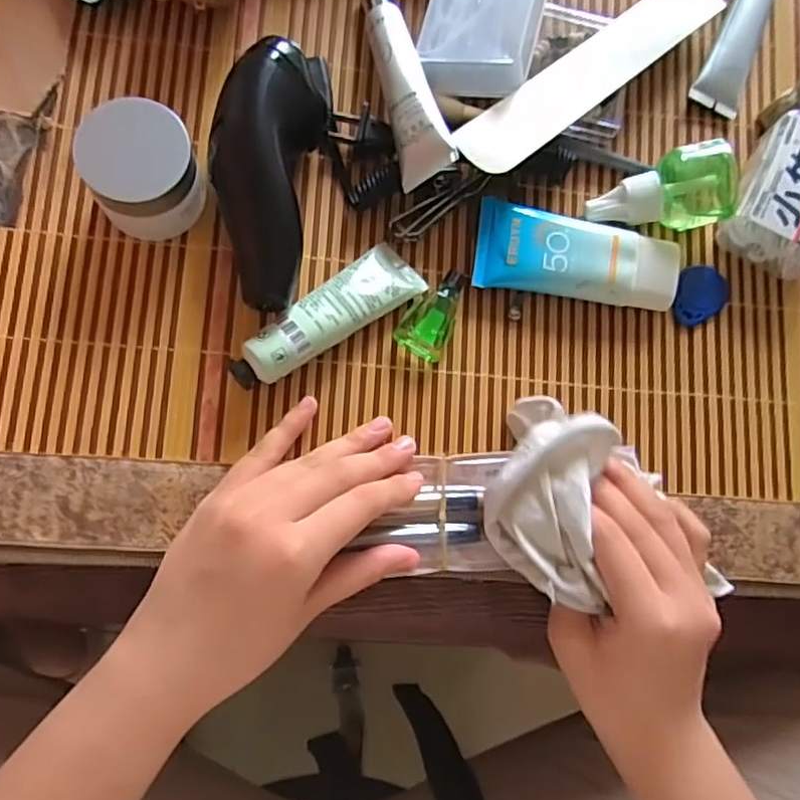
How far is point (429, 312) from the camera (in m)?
0.342
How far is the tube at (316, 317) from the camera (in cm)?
32.7
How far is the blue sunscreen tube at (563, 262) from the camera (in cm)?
35.6
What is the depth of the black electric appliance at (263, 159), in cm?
32.2
